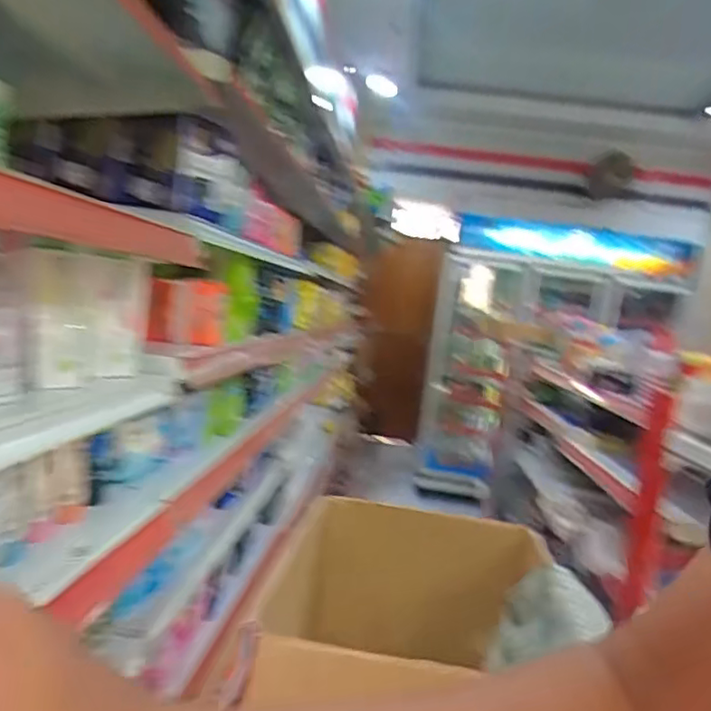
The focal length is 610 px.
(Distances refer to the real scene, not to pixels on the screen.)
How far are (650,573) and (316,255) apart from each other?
1.409m

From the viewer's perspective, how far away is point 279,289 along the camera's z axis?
1.308 m

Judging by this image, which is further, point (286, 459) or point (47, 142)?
point (286, 459)

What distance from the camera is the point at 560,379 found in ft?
7.023

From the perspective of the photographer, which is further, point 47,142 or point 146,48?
point 47,142

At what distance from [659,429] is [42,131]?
1174 millimetres

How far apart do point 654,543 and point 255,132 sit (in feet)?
3.773

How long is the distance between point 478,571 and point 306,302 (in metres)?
1.066

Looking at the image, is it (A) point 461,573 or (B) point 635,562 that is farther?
(B) point 635,562

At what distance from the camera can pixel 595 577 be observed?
1.521 m

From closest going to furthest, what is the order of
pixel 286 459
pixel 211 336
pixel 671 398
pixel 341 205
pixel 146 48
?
pixel 146 48, pixel 211 336, pixel 671 398, pixel 286 459, pixel 341 205

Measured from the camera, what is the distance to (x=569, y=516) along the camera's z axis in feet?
6.003

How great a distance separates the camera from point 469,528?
0.706 m

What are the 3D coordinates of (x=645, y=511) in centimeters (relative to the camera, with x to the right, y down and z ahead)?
(62.3, 33.5, 131.8)

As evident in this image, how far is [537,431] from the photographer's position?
2.407 m

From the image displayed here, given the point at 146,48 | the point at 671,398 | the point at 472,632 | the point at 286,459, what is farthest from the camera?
the point at 286,459

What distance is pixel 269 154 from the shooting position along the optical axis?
1319 mm

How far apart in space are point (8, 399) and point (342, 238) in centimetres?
183.4

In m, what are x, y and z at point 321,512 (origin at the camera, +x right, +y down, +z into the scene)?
(-0.038, 0.176, 0.688)

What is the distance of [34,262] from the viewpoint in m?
0.570

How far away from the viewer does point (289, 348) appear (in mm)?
1325

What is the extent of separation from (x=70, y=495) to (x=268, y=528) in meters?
0.987

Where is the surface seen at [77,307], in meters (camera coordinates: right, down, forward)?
(-0.289, -0.050, 0.638)
